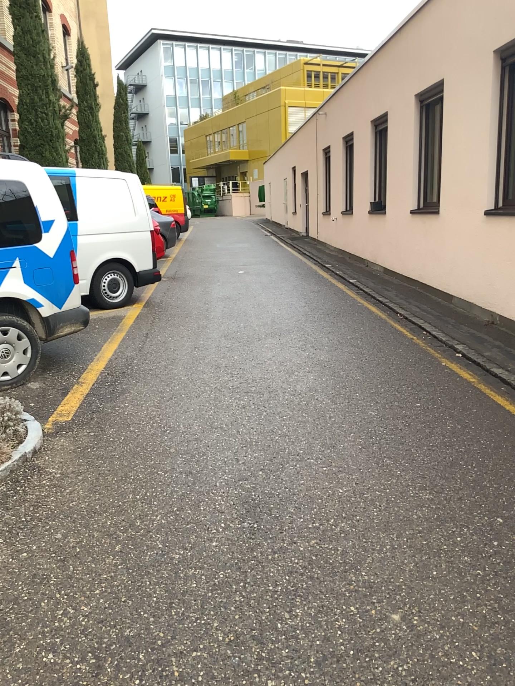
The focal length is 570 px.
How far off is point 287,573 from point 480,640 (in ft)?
2.48

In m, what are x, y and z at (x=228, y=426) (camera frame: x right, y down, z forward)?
(-0.19, 0.61, 3.83)

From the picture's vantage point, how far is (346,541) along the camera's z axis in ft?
8.43

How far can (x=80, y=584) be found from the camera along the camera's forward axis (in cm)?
231

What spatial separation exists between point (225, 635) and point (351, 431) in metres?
1.92

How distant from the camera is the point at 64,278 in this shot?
4973 millimetres

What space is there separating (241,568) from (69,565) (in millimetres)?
733

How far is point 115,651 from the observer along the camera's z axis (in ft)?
6.47

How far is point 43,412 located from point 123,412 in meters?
0.57

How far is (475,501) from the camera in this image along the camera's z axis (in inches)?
114

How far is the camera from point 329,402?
4285 millimetres

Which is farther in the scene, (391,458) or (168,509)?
(391,458)

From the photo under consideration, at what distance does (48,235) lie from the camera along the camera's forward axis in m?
4.91

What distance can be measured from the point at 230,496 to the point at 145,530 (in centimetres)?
50

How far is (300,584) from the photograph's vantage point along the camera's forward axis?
229 centimetres

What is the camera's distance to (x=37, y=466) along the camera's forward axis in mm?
3287

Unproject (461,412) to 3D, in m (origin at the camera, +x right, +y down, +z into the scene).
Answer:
(1.46, 0.55, 4.06)

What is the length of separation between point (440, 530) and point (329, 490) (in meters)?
0.60

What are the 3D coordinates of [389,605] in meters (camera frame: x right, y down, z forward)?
(0.51, 1.03, 2.17)
